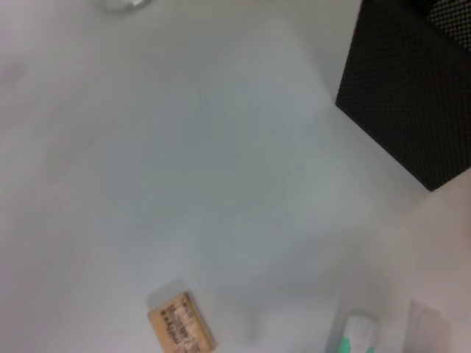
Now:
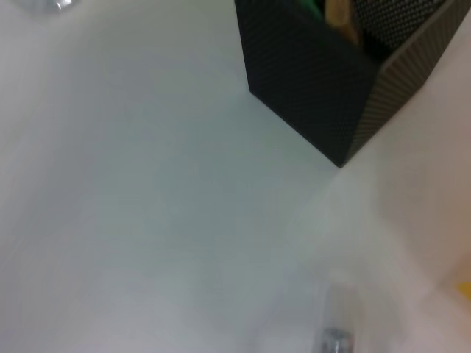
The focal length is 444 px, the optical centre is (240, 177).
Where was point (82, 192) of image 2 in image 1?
[161, 203]
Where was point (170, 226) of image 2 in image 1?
[251, 243]
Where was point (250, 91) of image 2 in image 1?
[337, 105]
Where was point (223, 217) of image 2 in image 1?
[306, 237]
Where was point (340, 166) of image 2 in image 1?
[431, 190]
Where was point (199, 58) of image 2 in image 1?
[280, 67]
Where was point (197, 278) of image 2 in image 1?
[281, 299]
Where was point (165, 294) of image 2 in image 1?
[249, 314]
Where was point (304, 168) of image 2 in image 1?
[392, 189]
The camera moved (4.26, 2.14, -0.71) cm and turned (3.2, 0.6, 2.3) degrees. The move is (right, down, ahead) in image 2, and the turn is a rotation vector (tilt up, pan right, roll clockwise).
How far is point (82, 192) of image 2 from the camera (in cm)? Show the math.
Match in image 1: (161, 203)
Lens distortion: small
With the camera's turn undone = (161, 203) rotated by (-3.2, -0.6, -2.3) degrees = (157, 231)
Disparity in x = 157 - 82 = 75 px
Pixels from centre = 157 - 240 = -83 px
Depth = (focal length × move right - pixels from centre × move ahead) / disparity = (444 × 4.26 - (-83) × (-0.71)) / 75 = (1891.44 - 58.93) / 75 = 1832.51 / 75 = 24.4 cm
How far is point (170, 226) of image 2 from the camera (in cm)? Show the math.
Match in image 1: (251, 243)
Lens distortion: small
With the camera's turn undone = (251, 243) rotated by (-3.2, -0.6, -2.3) degrees = (250, 268)
Disparity in x = 250 - 170 = 80 px
Pixels from centre = 250 - 240 = 10 px
Depth = (focal length × move right - pixels from centre × move ahead) / disparity = (444 × 4.26 - 10 × (-0.71)) / 80 = (1891.44 - (-7.1)) / 80 = 1898.54 / 80 = 23.7 cm
